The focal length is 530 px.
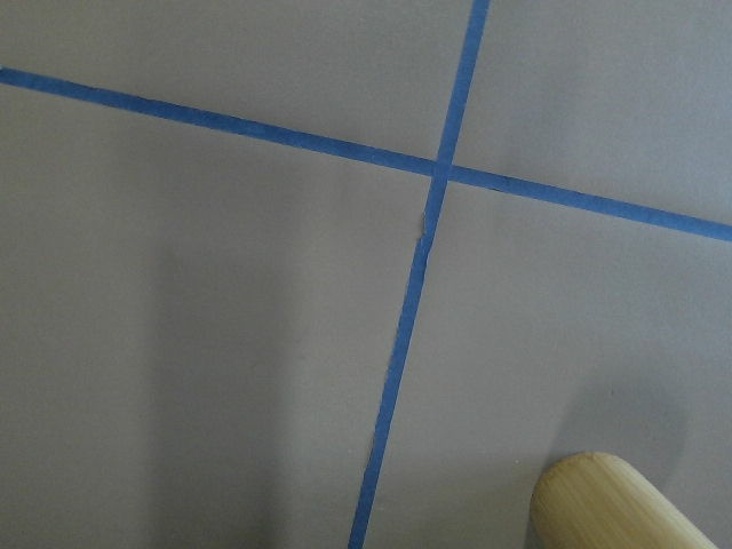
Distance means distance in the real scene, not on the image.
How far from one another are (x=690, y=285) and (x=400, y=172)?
203 millimetres

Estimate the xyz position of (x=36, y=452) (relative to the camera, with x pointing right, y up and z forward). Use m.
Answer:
(-0.224, -0.121, 0.355)

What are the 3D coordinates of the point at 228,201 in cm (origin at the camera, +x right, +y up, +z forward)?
(-8.9, 4.5, 33.6)

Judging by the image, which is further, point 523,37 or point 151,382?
point 151,382

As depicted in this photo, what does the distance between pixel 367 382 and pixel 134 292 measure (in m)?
0.163

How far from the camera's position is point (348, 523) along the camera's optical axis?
363mm

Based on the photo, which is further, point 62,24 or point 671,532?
point 62,24

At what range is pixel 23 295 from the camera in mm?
342

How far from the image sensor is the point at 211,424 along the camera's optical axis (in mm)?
354

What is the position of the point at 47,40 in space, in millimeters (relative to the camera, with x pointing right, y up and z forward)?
(-197, 143, 324)

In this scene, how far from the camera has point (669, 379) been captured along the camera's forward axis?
35.3 centimetres

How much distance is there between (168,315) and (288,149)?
0.133m

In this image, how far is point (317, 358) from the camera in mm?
349

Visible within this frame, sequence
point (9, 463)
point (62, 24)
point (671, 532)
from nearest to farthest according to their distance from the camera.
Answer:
point (671, 532), point (62, 24), point (9, 463)

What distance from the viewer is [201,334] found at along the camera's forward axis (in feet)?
1.137

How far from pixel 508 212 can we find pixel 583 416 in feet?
0.484

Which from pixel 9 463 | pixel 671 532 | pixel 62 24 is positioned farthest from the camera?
pixel 9 463

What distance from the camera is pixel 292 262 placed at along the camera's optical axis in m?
0.341

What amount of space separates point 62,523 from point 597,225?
41.1cm

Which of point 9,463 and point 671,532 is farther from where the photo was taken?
point 9,463

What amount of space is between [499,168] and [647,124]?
97 millimetres

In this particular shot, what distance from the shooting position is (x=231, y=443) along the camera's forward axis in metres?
0.356

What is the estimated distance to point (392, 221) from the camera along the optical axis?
339 millimetres
